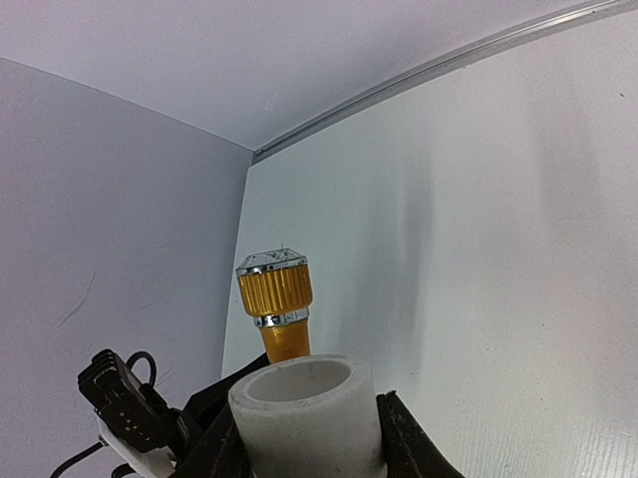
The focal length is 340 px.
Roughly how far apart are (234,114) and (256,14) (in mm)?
248

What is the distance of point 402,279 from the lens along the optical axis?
0.357 meters

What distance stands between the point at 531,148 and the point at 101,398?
0.373 metres

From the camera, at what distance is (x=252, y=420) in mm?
73

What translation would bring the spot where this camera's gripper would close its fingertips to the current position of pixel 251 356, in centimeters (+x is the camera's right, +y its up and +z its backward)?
(-10.1, -14.0, -44.2)

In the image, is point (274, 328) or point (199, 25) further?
point (199, 25)

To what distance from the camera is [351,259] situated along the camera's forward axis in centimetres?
42.0

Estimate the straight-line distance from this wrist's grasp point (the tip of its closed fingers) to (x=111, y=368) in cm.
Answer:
10.2

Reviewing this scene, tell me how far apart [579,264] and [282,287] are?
0.238m

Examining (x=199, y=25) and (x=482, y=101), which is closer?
(x=482, y=101)

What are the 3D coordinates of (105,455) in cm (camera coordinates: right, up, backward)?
(-35.6, -37.2, -43.6)

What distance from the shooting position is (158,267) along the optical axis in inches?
22.36

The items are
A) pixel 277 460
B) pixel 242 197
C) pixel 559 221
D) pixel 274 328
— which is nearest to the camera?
pixel 277 460

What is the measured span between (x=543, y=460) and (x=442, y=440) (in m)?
0.102

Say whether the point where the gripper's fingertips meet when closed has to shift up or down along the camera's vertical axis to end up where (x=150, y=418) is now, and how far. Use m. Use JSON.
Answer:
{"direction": "down", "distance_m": 0.034}

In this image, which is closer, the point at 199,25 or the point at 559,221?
the point at 559,221

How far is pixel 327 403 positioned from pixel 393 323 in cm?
29.7

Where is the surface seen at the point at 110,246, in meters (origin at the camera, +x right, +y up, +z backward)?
(-0.341, -0.012, -0.514)

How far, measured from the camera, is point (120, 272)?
20.51 inches

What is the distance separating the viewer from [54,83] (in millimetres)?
457

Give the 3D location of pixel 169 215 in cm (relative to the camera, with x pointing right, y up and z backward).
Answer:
(-26.1, 4.4, -59.6)

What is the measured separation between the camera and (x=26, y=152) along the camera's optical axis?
1.389 feet

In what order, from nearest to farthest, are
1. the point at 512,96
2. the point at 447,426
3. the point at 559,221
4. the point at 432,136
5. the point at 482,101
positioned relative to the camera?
the point at 559,221 < the point at 447,426 < the point at 512,96 < the point at 482,101 < the point at 432,136

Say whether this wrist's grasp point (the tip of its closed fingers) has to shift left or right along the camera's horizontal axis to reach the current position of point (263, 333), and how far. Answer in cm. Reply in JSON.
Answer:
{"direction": "left", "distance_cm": 2.7}

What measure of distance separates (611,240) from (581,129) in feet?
0.344

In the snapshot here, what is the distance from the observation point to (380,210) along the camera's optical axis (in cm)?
40.3

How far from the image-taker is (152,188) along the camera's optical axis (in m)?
0.578
